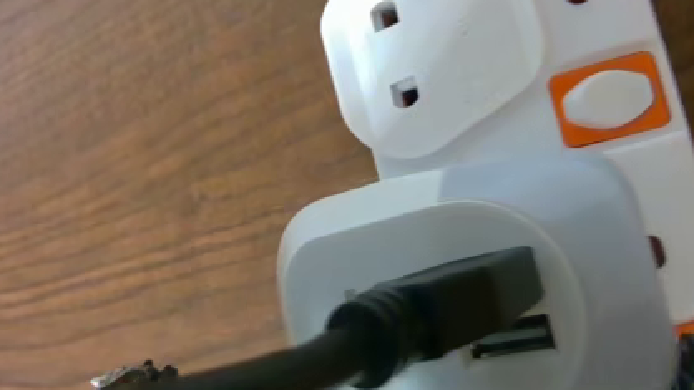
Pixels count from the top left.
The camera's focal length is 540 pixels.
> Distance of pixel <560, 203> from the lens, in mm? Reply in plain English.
From the lens, pixel <560, 203> is about 78 millimeters away.
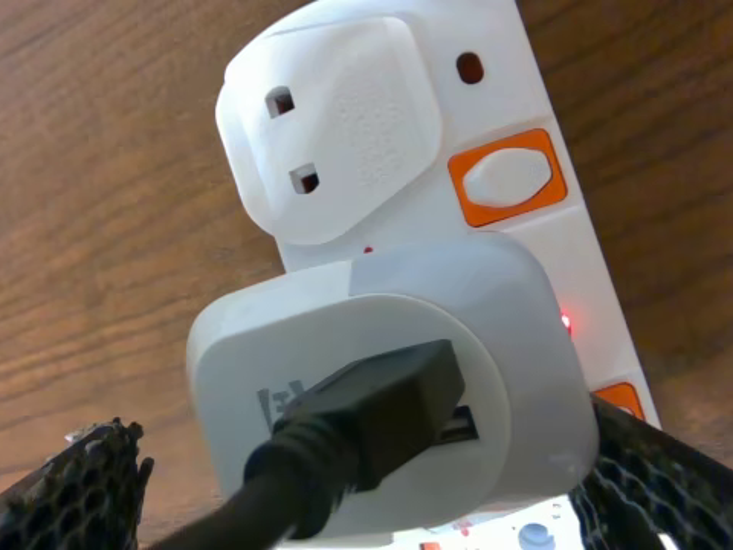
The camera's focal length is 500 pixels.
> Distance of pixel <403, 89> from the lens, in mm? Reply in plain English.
From the lens, pixel <403, 89> is about 97 millimeters away.
